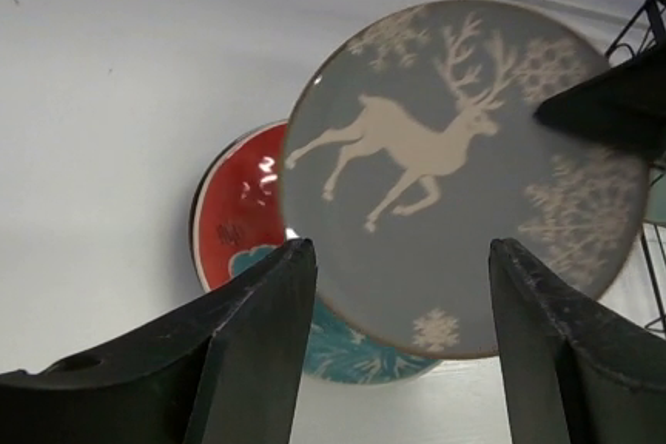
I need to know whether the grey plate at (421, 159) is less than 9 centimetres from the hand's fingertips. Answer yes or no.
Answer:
No.
